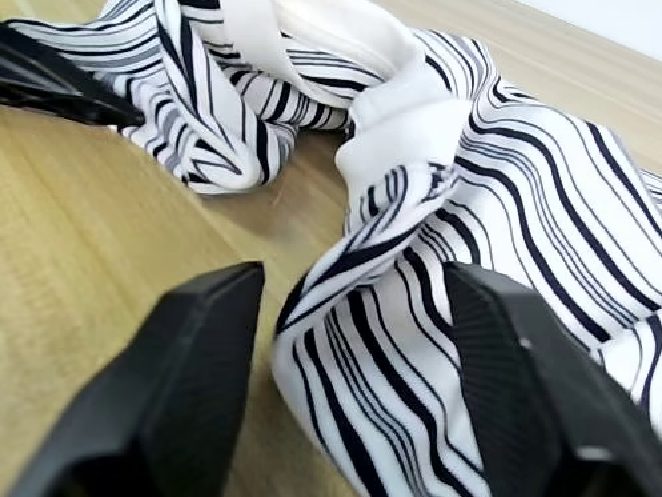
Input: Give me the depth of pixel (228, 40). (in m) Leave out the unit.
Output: 0.143
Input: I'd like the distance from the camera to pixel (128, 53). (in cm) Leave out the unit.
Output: 18.8
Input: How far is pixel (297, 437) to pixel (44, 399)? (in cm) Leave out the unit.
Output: 6.4
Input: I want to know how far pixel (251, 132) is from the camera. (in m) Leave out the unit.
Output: 0.150
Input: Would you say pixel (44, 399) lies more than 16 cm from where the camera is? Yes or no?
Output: No.
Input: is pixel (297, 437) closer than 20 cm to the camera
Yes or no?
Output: Yes.
